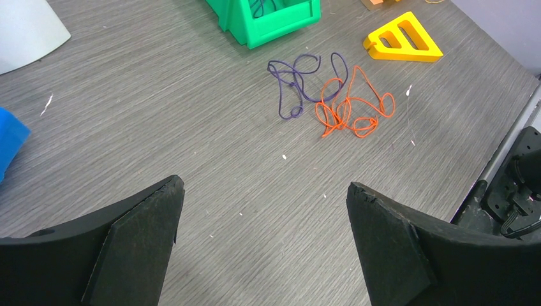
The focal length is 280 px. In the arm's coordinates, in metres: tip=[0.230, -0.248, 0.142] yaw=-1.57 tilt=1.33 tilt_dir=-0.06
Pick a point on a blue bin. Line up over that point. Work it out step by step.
Blue bin: pixel (14, 131)
Spot straight below the gripper: (233, 231)
Error right in the image ≈ -0.179 m
Error up in the image ≈ 0.059 m
Image right, in the arm's axes = (cos(yaw), sin(yaw)) = (cos(-1.57), sin(-1.57)) = (0.001, -1.000)
Image up, in the arm's axes = (-sin(yaw), cos(yaw)) = (1.000, 0.001)
Move = error right · image right + error up · image up = -0.179 · (0.001, -1.000) + 0.059 · (1.000, 0.001) = (0.059, 0.179) m
Goal = tip + move = (0.230, -0.248) + (0.059, 0.179) = (0.289, -0.069) m
Distance to move = √(0.059² + 0.179²) = 0.188 m
Lined up before the move (within 0.02 m)? 0.188 ≥ 0.02, so no
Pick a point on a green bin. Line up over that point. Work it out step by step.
Green bin: pixel (256, 28)
Spot straight below the gripper: (233, 231)
Error right in the image ≈ 0.006 m
Error up in the image ≈ 0.220 m
Image right, in the arm's axes = (cos(yaw), sin(yaw)) = (cos(-1.57), sin(-1.57)) = (0.001, -1.000)
Image up, in the arm's axes = (-sin(yaw), cos(yaw)) = (1.000, 0.001)
Move = error right · image right + error up · image up = 0.006 · (0.001, -1.000) + 0.220 · (1.000, 0.001) = (0.220, -0.006) m
Goal = tip + move = (0.230, -0.248) + (0.220, -0.006) = (0.450, -0.254) m
Distance to move = √(0.220² + (-0.006)²) = 0.220 m
Lined up before the move (within 0.02 m)? 0.220 ≥ 0.02, so no
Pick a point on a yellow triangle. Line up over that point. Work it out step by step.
Yellow triangle: pixel (400, 52)
Spot straight below the gripper: (233, 231)
Error right in the image ≈ 0.233 m
Error up in the image ≈ 0.269 m
Image right, in the arm's axes = (cos(yaw), sin(yaw)) = (cos(-1.57), sin(-1.57)) = (0.001, -1.000)
Image up, in the arm's axes = (-sin(yaw), cos(yaw)) = (1.000, 0.001)
Move = error right · image right + error up · image up = 0.233 · (0.001, -1.000) + 0.269 · (1.000, 0.001) = (0.269, -0.233) m
Goal = tip + move = (0.230, -0.248) + (0.269, -0.233) = (0.499, -0.481) m
Distance to move = √(0.269² + (-0.233)²) = 0.356 m
Lined up before the move (within 0.02 m)? 0.356 ≥ 0.02, so no
